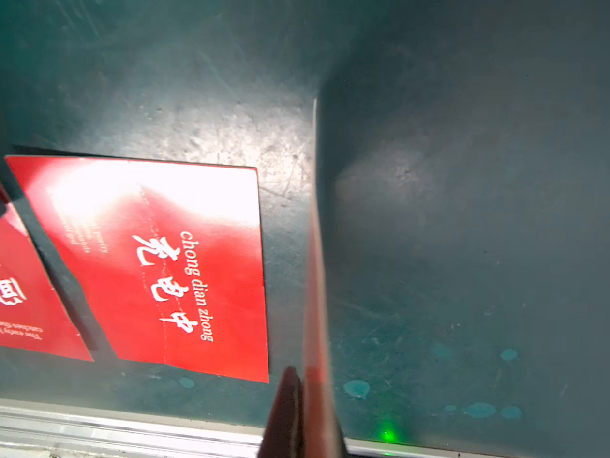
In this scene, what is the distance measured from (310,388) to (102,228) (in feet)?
0.392

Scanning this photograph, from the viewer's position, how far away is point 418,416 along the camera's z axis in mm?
227

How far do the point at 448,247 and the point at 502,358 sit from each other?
8.5cm

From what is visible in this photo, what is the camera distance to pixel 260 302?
0.554ft

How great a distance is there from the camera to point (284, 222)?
0.451ft

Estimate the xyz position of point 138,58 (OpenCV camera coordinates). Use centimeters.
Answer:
(-5.5, -5.3, 10.2)

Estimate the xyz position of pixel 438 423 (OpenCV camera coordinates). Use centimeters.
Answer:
(8.9, 12.1, 23.2)

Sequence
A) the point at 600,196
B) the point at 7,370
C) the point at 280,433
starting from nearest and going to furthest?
the point at 280,433 < the point at 600,196 < the point at 7,370

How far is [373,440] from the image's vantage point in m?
0.250

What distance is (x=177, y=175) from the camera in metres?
0.127

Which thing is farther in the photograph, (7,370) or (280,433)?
(7,370)

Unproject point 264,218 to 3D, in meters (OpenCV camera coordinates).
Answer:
(-0.017, -0.005, 0.137)

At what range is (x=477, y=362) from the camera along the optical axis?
0.189 metres

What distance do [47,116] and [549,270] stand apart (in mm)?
212

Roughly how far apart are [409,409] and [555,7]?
0.211 metres

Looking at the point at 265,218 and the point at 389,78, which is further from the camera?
the point at 265,218

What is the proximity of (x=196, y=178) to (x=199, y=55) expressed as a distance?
44 mm

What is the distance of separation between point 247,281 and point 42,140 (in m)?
0.102

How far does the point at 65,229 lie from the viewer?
0.492 feet

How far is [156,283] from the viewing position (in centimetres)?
16.8

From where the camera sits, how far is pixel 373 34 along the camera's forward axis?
0.309ft

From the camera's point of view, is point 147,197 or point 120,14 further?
point 147,197

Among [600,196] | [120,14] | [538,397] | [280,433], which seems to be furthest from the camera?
[538,397]
